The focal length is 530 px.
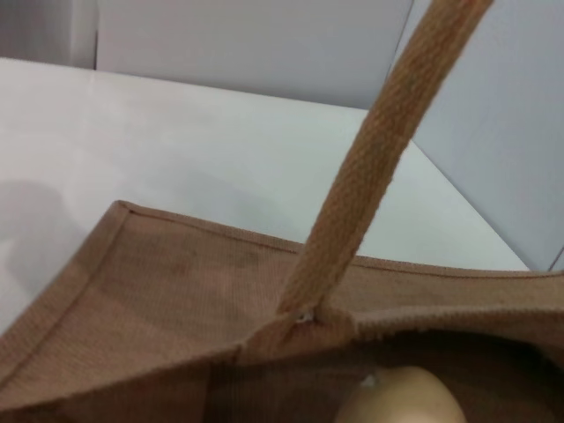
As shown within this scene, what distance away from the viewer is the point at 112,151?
48.3cm

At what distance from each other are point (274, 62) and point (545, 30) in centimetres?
32.1

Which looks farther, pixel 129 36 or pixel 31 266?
pixel 129 36

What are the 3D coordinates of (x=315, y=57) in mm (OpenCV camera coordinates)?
(35, -203, 700)

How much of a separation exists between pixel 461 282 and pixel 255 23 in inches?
16.47

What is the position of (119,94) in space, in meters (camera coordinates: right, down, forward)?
(-0.185, -0.130, 0.591)

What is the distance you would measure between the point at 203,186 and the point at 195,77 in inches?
10.20

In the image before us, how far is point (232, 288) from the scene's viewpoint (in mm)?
343

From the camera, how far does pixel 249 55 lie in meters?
0.68

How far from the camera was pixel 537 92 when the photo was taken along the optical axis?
0.50 m

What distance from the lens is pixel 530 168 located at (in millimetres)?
497

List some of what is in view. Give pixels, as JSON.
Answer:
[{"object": "pastry", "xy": [401, 398]}]

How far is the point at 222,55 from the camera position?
2.192 feet

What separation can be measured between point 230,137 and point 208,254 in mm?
222

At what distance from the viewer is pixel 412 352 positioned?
328 millimetres

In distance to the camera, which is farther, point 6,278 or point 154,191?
point 154,191

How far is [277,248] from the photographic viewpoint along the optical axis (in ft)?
1.29

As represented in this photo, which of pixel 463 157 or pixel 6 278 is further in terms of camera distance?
pixel 463 157
